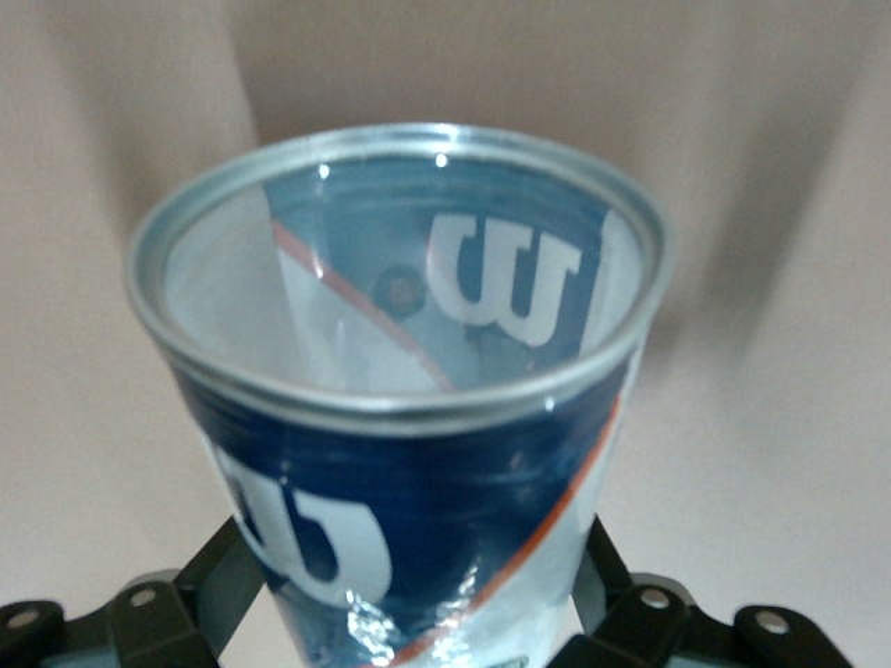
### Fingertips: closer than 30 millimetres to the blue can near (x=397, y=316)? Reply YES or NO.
NO

